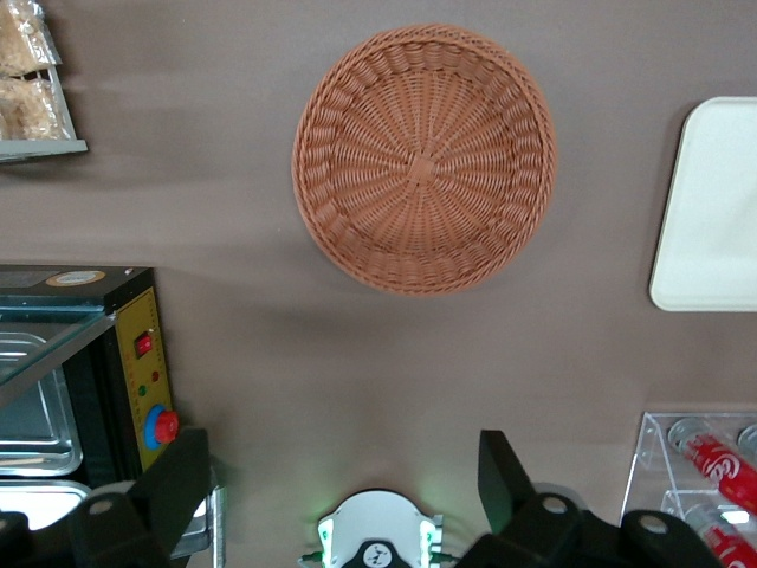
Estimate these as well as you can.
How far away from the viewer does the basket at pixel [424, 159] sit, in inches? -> That's 21.6 in.
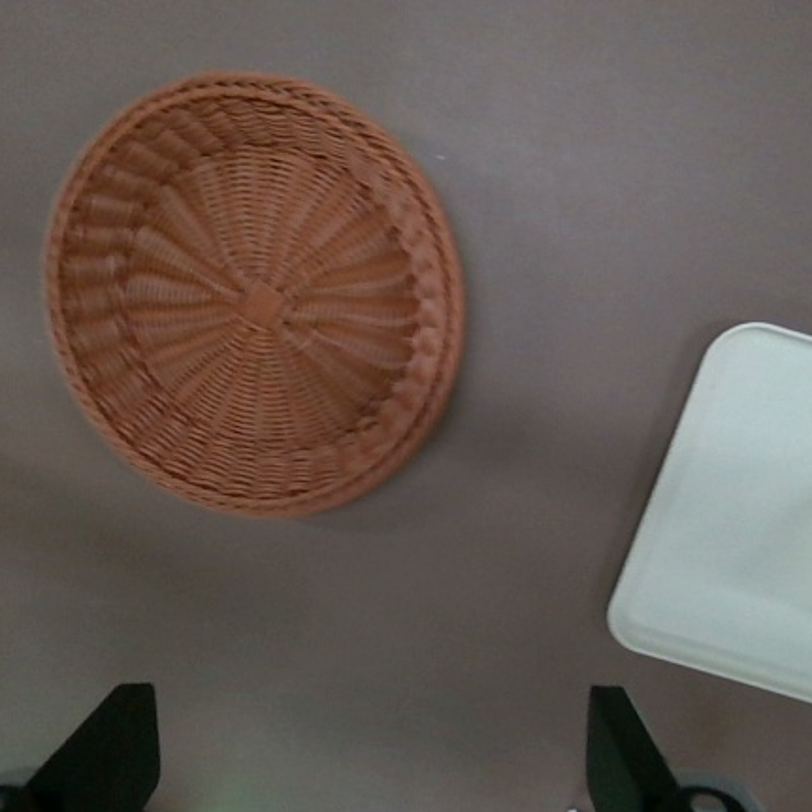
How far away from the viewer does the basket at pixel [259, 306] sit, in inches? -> That's 20.9 in.
